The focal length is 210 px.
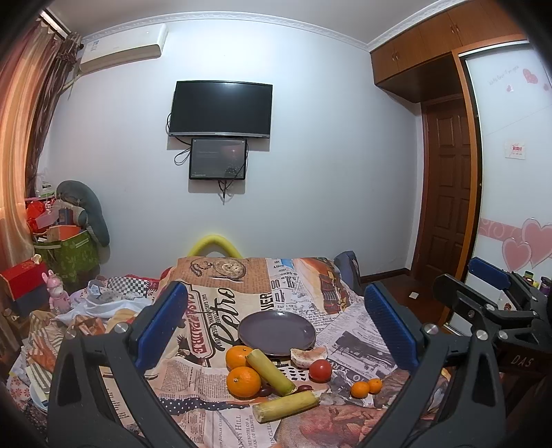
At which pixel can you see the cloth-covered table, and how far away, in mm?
(221, 276), 734 mm

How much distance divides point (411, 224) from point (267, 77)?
81.84 inches

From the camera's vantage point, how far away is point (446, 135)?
147.7 cm

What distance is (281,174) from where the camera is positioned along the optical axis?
1.57 m

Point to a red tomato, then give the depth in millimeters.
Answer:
(320, 370), 329 millimeters

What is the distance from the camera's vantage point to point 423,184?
6.138ft

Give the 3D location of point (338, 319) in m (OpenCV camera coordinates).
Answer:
(0.180, 0.283, 0.553)

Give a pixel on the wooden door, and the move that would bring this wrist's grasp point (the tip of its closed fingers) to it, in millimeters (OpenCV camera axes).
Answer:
(445, 186), offset (1673, -386, 1460)

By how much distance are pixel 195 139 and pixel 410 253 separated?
2.42 metres

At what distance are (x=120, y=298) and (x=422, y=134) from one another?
2.81 m

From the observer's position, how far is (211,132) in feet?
4.31

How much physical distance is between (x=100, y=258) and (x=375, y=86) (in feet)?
9.77

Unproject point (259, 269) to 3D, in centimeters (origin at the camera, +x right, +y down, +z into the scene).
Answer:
(-6.9, 19.2, 83.8)

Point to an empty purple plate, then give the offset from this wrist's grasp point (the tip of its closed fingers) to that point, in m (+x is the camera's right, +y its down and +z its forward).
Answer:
(276, 331), offset (0.000, 0.248, 0.367)

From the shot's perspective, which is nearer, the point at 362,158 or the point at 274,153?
the point at 274,153

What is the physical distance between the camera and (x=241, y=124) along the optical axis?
53.49 inches

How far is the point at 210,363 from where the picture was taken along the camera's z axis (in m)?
0.37

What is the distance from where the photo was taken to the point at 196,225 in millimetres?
1474

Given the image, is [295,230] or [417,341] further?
[295,230]

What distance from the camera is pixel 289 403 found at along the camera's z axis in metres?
0.25

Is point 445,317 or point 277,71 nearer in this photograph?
point 445,317
